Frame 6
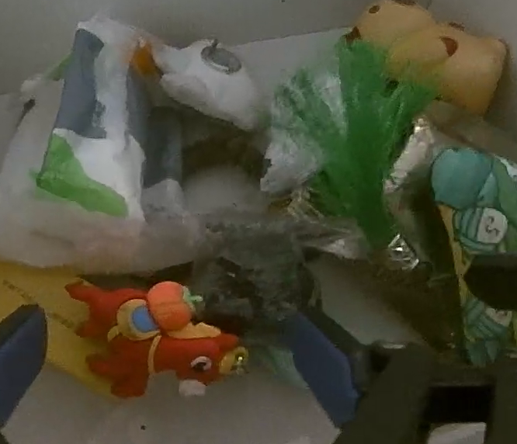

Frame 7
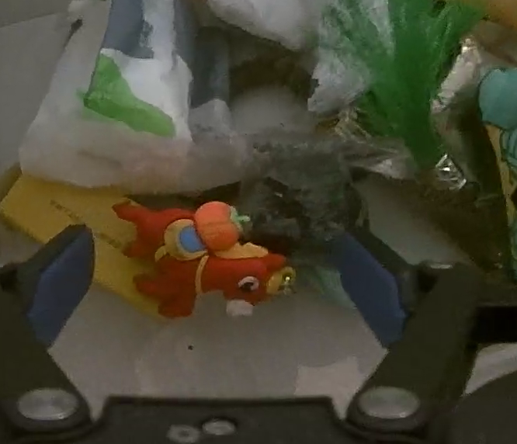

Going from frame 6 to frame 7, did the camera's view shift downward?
Yes.
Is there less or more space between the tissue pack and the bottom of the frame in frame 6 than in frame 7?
Less.
